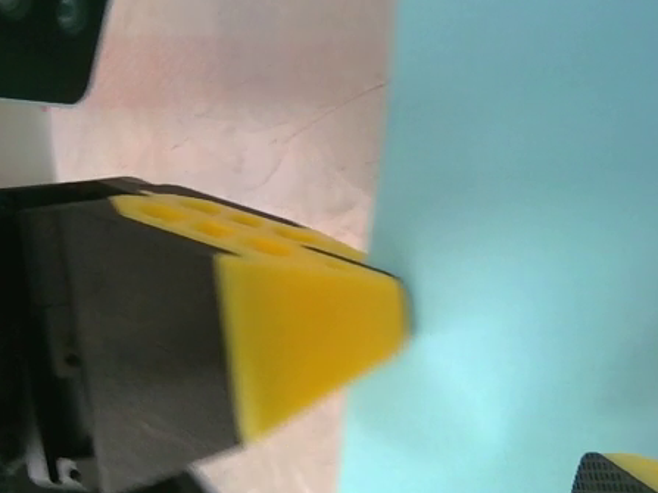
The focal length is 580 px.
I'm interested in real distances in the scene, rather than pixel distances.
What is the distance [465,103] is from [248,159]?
134 mm

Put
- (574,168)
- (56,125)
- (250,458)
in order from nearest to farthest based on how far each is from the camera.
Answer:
1. (574,168)
2. (250,458)
3. (56,125)

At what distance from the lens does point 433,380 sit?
0.204 metres

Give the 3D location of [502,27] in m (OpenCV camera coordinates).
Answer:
(0.047, -0.059, 0.163)

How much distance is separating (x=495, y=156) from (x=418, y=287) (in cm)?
5.4

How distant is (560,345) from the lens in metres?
0.163

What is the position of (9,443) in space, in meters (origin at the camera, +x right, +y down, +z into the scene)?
(-0.072, 0.044, 0.122)

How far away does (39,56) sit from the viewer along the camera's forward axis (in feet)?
0.406

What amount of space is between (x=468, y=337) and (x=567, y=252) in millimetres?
46

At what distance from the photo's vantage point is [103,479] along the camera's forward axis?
11.1 cm

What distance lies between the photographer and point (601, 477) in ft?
0.283

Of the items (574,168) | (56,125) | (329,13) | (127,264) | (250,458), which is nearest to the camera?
(127,264)

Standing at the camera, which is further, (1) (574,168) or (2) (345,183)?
(2) (345,183)

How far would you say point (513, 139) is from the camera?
16.6 centimetres

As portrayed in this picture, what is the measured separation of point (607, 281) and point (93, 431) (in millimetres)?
126

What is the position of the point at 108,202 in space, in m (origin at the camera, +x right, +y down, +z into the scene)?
(-0.045, -0.009, 0.114)

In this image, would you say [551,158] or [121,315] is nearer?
[121,315]

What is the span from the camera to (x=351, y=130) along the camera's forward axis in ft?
0.719

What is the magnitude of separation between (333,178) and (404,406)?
0.092 m

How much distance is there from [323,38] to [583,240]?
0.125 m

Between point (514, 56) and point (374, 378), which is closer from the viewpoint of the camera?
point (514, 56)

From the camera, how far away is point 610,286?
15.0cm

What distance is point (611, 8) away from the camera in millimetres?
140
